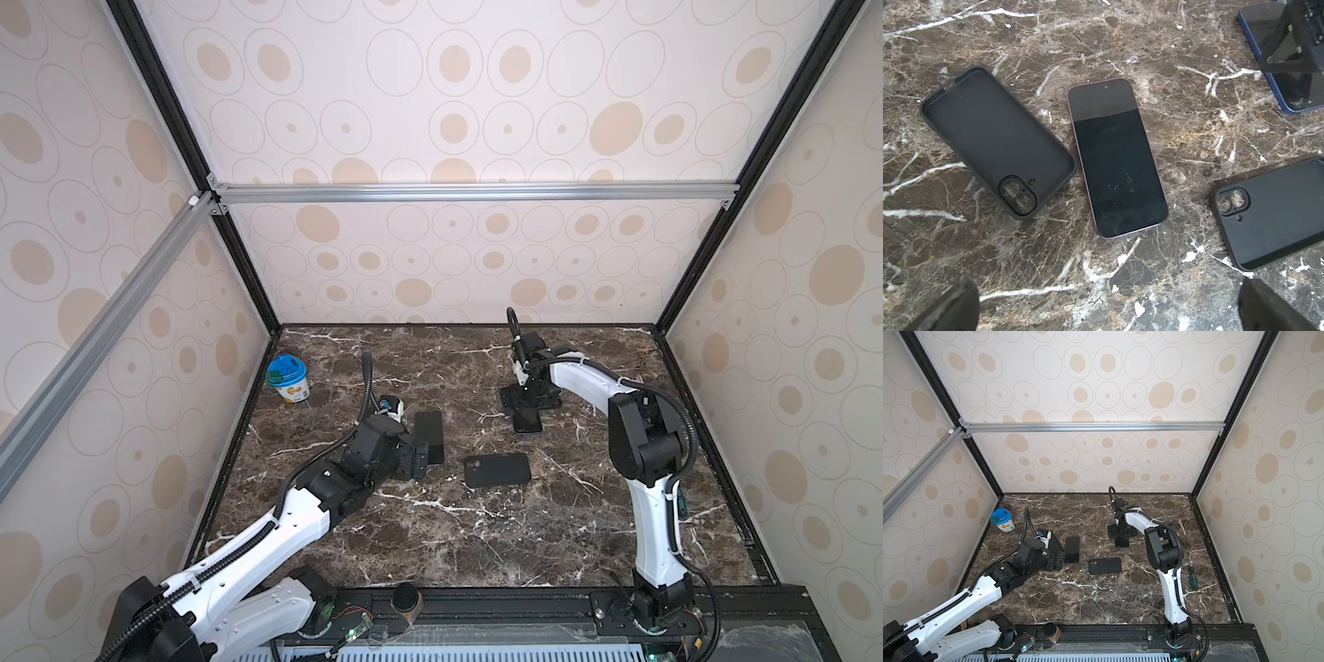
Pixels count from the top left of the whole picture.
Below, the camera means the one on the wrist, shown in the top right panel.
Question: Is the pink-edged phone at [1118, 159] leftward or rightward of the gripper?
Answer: right

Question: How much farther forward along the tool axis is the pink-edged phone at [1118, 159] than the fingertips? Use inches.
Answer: 6.4

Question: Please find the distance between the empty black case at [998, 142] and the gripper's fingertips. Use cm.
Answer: 19.9

